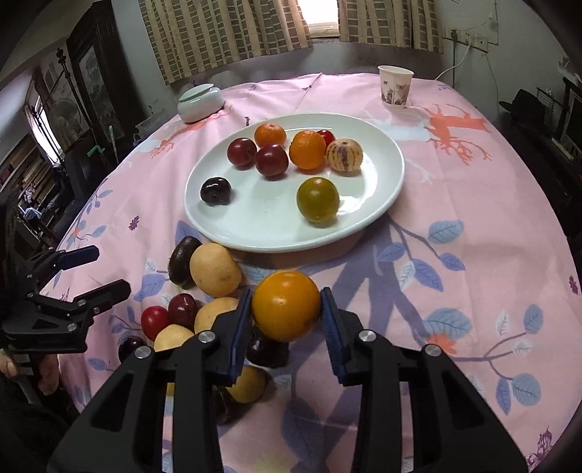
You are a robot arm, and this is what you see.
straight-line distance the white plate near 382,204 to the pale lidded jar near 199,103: 551 millimeters.
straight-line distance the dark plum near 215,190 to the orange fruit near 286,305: 173 millimeters.
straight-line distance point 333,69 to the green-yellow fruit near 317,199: 1082 millimeters.
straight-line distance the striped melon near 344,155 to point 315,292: 162 millimeters.
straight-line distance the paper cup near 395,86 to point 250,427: 517 millimeters.
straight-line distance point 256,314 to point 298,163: 185 millimeters.
